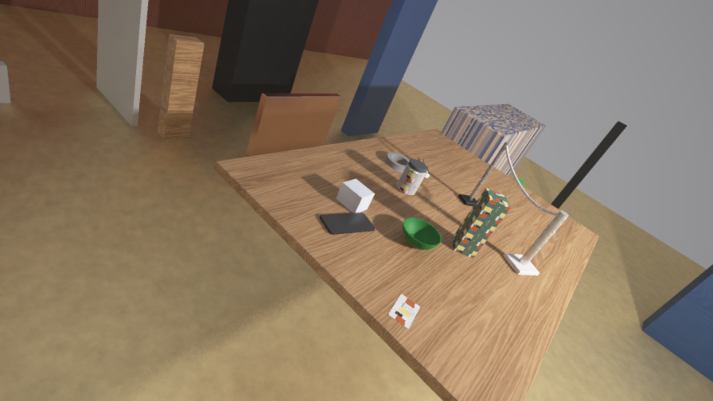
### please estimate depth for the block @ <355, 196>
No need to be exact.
roughly 44 inches

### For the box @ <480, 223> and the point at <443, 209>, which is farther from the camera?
the point at <443, 209>

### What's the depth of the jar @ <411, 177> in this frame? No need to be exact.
roughly 52 inches

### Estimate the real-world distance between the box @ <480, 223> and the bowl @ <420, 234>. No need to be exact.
roughly 7 inches

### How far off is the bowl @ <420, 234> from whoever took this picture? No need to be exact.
roughly 46 inches

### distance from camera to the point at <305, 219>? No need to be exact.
roughly 40 inches

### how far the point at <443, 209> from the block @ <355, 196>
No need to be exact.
roughly 16 inches

